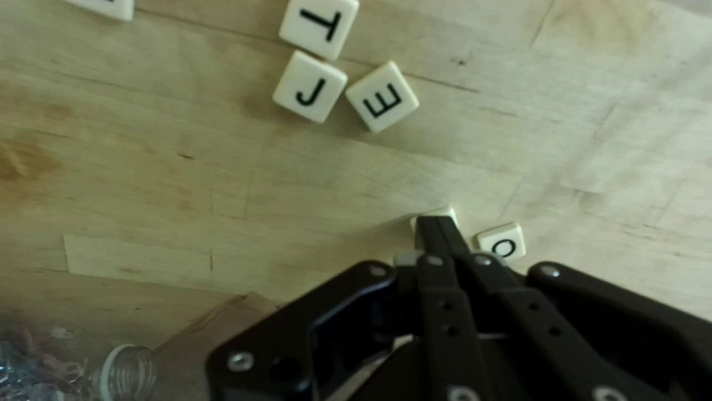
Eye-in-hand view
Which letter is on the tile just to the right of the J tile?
E

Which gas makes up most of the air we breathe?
Nitrogen

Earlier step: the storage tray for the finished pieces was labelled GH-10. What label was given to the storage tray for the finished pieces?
GH-10

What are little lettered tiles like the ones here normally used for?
Playing word games

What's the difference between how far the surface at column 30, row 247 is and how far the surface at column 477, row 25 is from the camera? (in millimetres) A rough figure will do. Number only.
43

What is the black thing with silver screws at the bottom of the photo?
A gripper

